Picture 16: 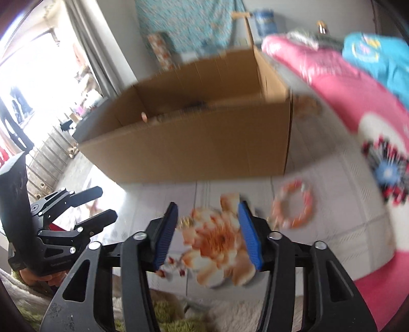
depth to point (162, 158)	17.2 cm.
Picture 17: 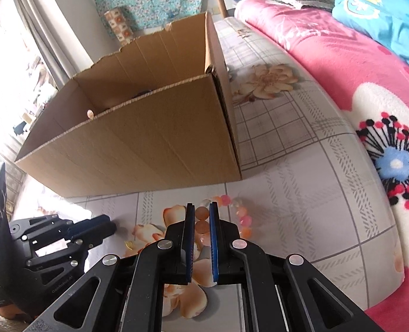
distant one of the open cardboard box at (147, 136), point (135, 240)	Point (135, 240).
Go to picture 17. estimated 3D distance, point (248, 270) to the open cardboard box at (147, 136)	9.5 cm.
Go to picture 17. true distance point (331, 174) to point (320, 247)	6.0 cm.
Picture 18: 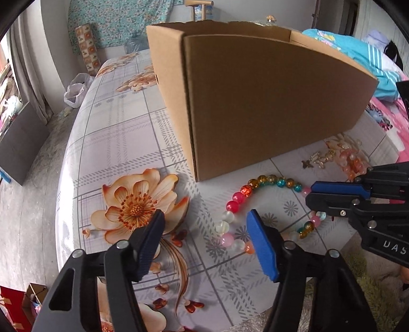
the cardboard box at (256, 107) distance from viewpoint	8.9 cm.
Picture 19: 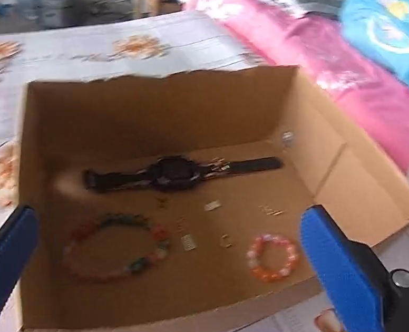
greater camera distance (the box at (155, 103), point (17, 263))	The box at (155, 103).
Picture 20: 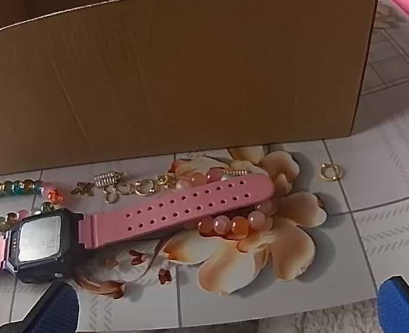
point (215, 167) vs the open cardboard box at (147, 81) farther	Point (215, 167).
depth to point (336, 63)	19.3 cm.
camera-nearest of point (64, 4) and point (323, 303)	Point (323, 303).
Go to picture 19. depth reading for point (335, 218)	33.6 cm.
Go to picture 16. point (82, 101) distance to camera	134.7 cm.
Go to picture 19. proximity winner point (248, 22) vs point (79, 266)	Point (79, 266).
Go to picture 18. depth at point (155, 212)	10.5 cm.
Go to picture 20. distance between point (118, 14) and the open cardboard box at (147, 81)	4.4 cm.
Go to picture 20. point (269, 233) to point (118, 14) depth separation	2.7 cm.
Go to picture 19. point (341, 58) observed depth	61.6 cm.
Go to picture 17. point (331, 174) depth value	12.3 cm.
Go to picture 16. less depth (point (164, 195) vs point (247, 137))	Point (247, 137).
